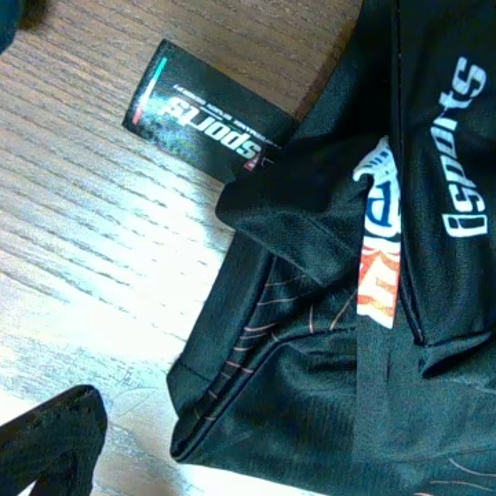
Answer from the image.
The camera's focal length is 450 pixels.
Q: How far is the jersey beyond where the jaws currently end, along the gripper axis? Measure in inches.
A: 2.4 inches or so.
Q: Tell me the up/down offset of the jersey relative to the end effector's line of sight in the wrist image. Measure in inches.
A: Nudge it 0.3 inches up.
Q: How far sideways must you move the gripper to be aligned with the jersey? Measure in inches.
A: 2.3 inches to the right, approximately.
